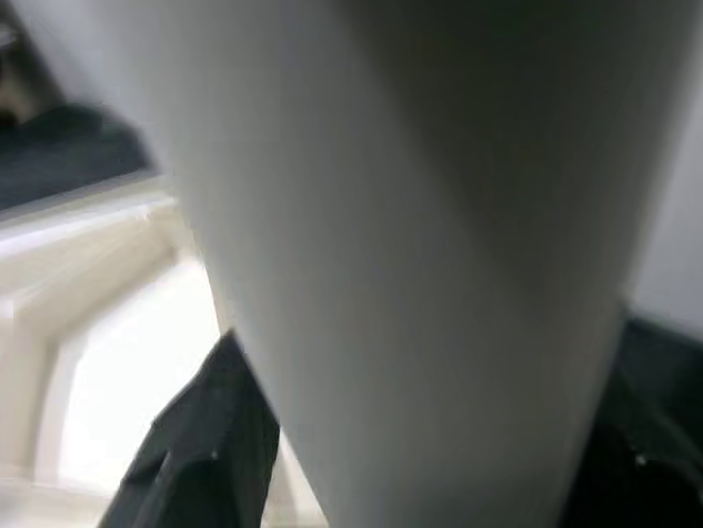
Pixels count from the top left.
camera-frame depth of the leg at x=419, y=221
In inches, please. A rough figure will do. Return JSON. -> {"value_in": 2}
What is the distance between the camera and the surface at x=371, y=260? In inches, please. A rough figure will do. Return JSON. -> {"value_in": 2}
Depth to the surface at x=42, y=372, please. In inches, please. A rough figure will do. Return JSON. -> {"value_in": 10}
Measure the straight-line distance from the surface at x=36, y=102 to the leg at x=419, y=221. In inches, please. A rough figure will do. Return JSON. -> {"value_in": 39}
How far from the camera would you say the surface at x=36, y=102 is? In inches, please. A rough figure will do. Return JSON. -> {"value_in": 32}
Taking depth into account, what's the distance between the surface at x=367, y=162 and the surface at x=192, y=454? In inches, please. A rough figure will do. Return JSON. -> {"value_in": 2}
